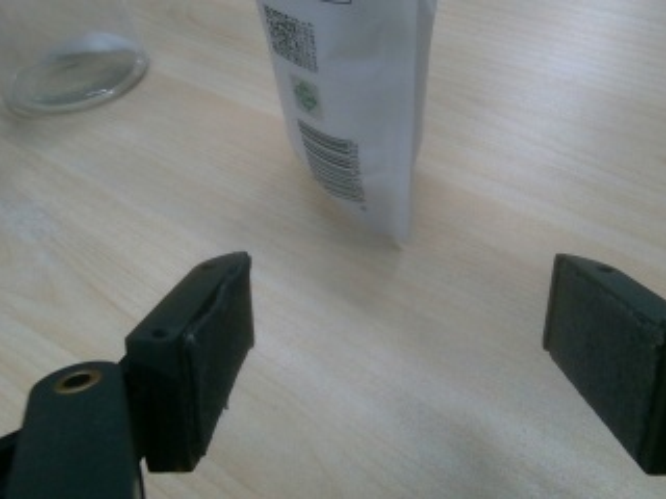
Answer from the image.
how far away is the pouch seen at (x=354, y=102) from the camera in this shot
Answer in cm. Digits only.
Answer: 13.1
does the surface at (x=125, y=161) sit closer to the lens than the surface at (x=150, y=48) does
Reply YES or NO.
Answer: YES
When you look at this photo, can you tell me which of the two, the surface at (x=98, y=159) or the surface at (x=369, y=389), is positioned farther away from the camera that took it?
Answer: surface at (x=98, y=159)
